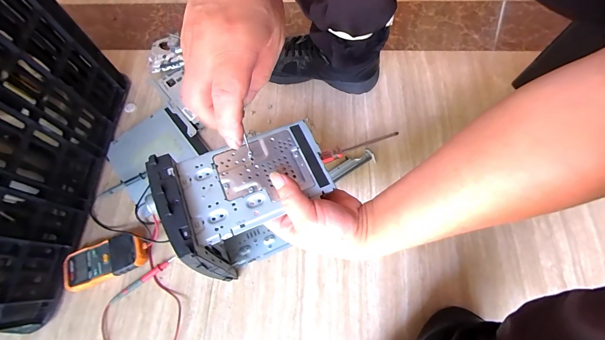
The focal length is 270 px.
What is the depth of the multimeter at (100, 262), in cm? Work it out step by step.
Edge pixels: (63, 280), (148, 245)
Physical span ≈ 14.7 cm
Apparent span = sqrt((148 - 63)^2 + (280 - 245)^2) = 92 px
Depth = focal length * physical span / apparent span = 270 * 14.7 / 92 = 43.1 cm
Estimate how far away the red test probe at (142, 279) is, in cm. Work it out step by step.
Edge pixels: (109, 303), (176, 256)
Physical span ≈ 13.0 cm
Apparent span = sqrt((176 - 109)^2 + (303 - 256)^2) = 82 px
Depth = focal length * physical span / apparent span = 270 * 13.0 / 82 = 42.8 cm
